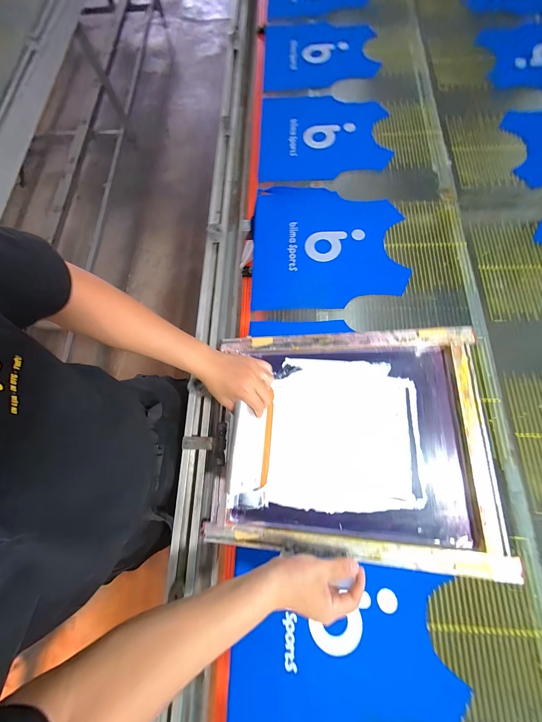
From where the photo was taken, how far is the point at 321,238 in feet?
2.227

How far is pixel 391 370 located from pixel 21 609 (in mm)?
565

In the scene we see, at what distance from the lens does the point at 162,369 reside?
0.663 meters

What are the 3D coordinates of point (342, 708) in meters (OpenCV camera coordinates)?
(0.112, 0.546, 0.403)

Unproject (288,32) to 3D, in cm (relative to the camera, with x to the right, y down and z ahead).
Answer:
(6.5, -121.6, 95.0)

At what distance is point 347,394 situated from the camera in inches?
20.71

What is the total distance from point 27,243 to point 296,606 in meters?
0.539

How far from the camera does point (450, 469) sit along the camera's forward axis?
0.441 m

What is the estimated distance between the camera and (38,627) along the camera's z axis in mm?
221

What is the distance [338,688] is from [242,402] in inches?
19.03

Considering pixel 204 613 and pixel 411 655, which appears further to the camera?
pixel 411 655

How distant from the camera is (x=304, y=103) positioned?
2.807ft

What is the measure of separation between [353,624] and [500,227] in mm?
985

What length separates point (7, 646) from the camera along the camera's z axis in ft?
0.643

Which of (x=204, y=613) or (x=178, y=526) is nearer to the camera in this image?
(x=204, y=613)

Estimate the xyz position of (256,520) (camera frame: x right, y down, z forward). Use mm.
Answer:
(-28, 302, 484)

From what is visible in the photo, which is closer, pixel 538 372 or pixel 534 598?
pixel 534 598

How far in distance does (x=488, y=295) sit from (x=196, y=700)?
1.054 metres

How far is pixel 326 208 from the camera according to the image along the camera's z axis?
27.68 inches

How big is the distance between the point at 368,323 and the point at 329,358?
15.4 centimetres

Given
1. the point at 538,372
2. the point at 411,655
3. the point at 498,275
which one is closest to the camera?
the point at 411,655

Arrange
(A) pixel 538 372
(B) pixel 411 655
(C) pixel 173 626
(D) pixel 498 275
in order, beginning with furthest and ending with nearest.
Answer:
(D) pixel 498 275
(A) pixel 538 372
(B) pixel 411 655
(C) pixel 173 626

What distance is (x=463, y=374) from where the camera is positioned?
464mm
